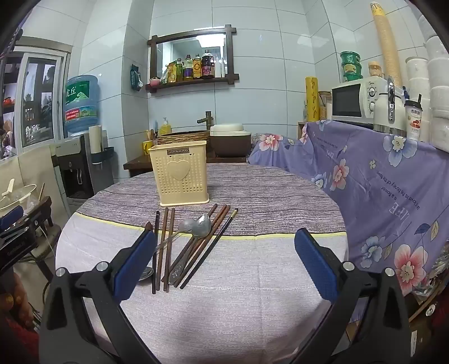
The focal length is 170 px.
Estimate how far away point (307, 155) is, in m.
0.96
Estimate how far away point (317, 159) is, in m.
1.00
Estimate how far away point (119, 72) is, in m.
0.85
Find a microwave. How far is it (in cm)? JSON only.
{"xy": [354, 99], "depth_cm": 66.0}
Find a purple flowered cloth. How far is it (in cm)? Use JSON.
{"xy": [359, 172], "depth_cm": 56.4}
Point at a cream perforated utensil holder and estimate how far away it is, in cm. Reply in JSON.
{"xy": [178, 163], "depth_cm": 40.3}
